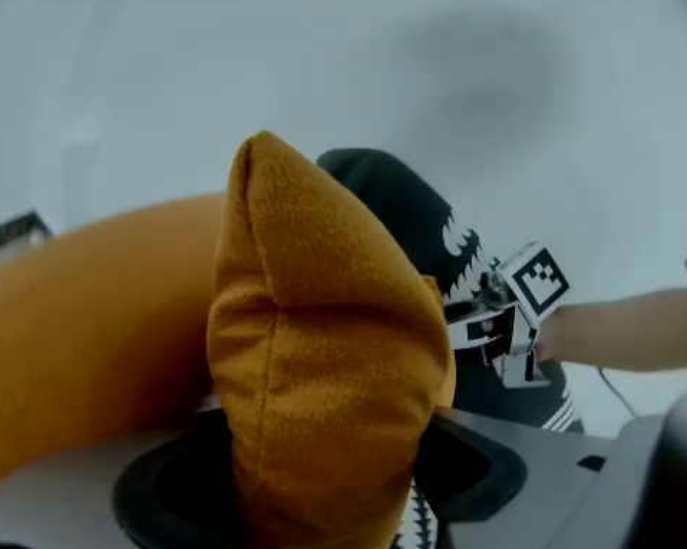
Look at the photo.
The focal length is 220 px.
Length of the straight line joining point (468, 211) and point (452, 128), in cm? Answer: It's about 13.8 cm.
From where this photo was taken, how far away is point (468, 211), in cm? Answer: 32.0 cm.
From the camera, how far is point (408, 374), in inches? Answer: That's 2.4 in.
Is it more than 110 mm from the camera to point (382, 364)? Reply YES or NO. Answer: NO
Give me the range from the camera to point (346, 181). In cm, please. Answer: Roughly 26.2 cm.
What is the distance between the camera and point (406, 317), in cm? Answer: Looks like 6.7 cm.
